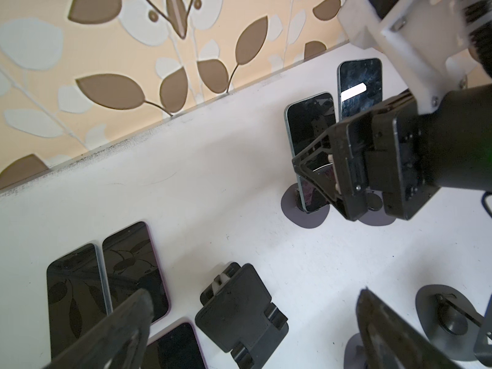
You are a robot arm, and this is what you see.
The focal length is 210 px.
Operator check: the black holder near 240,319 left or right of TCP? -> Left.
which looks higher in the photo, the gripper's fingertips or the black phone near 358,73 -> The black phone near 358,73.
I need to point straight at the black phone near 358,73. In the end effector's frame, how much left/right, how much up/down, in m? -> 0.158 meters right and 0.086 meters up.
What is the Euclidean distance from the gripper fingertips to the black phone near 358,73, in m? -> 0.338 meters.
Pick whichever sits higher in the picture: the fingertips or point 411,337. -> The fingertips.
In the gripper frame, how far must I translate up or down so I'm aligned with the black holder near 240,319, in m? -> 0.124 meters down.
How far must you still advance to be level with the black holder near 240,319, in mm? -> 67 millimeters.
